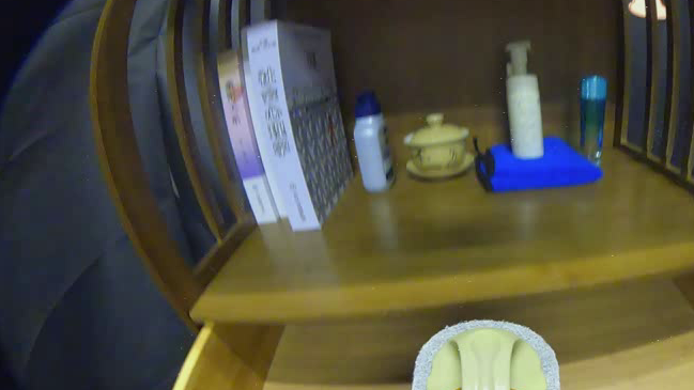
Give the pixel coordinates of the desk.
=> (x=475, y=264)
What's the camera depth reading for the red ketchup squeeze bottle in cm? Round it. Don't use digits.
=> Can't see any red ketchup squeeze bottle
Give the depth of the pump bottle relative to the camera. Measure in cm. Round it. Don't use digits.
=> Thirty-seven centimetres
